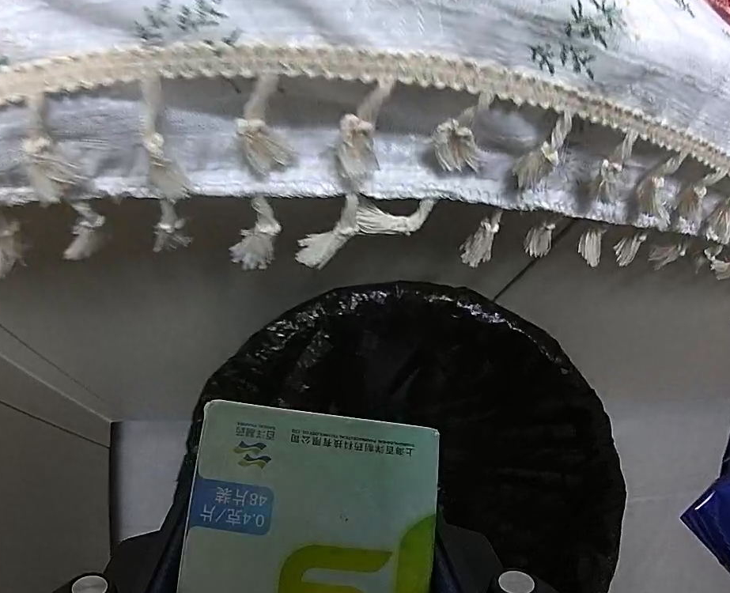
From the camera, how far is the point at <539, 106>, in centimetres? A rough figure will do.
~14 centimetres
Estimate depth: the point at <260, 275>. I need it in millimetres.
~299 millimetres
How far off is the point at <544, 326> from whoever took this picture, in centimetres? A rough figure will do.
~42 centimetres
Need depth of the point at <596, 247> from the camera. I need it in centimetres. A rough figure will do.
~21 centimetres
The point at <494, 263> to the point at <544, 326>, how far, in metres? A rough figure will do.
~0.15 metres
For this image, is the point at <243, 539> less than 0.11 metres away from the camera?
yes
